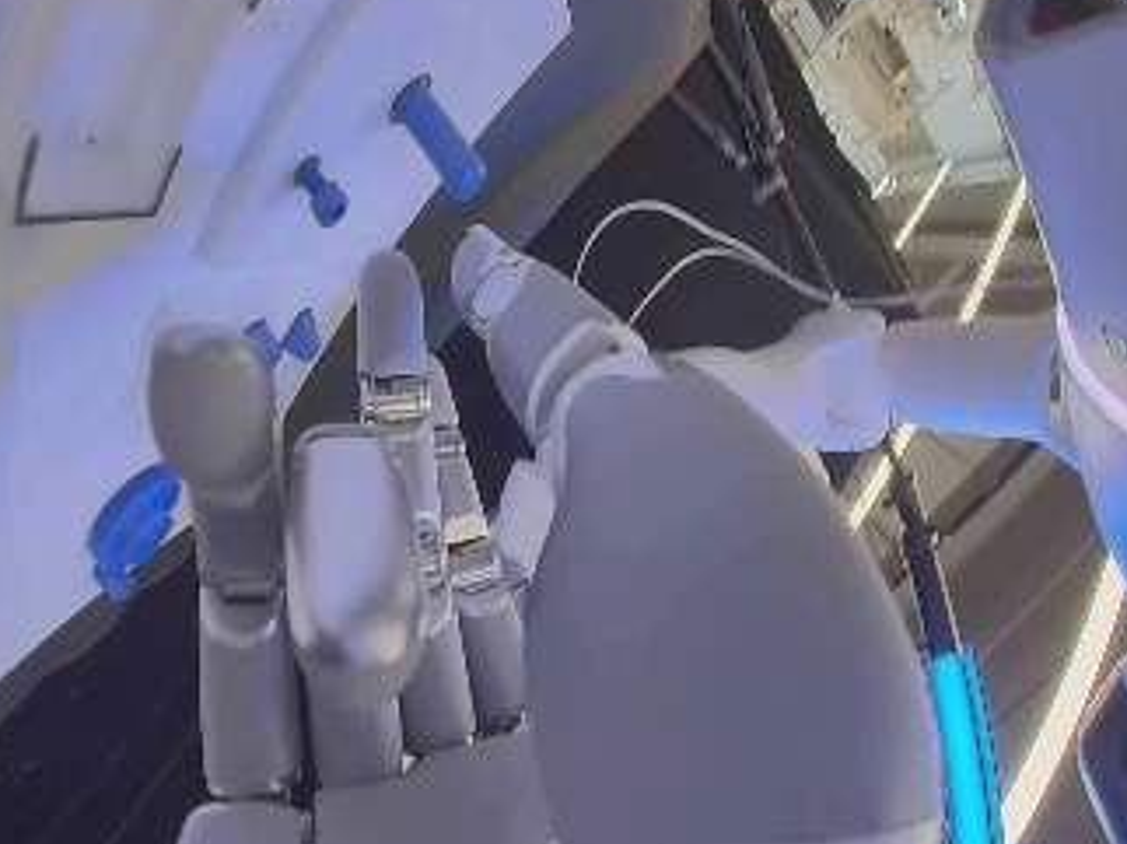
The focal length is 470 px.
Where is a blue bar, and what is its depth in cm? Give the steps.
Location: (418, 110)
Endpoints: (405, 90), (474, 195)
Apparent size = √((474 − 405)² + (195 − 90)²) = 126 px
Actual size ≈ 4.7 cm
Distance = focal length × actual size / apparent size = 470 × 4.7 / 126 = 17.5 cm
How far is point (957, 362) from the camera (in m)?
0.338
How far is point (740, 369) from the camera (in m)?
0.372
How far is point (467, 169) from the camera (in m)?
0.170
